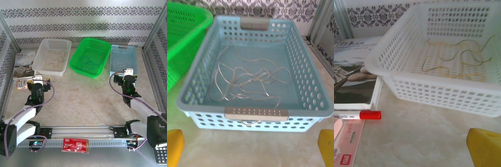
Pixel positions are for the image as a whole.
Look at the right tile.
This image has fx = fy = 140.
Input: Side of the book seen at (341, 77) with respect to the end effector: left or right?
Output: Left
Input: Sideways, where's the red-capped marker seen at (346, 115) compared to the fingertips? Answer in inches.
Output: 3.8 in left
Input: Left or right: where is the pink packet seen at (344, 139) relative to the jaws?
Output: Left
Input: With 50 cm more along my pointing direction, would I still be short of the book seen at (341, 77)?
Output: No
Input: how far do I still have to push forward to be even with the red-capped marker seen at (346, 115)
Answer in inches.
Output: 5.2 in
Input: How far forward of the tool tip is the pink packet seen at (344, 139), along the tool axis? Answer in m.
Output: 0.098 m
